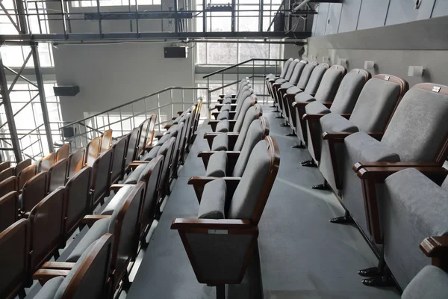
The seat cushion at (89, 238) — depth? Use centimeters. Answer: 254.8
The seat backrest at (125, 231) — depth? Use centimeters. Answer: 241.1
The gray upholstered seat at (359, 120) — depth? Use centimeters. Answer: 296.2
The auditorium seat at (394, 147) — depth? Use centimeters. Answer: 239.5
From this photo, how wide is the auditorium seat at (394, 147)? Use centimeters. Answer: 52.1
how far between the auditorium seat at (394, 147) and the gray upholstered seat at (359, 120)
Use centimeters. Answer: 60.4
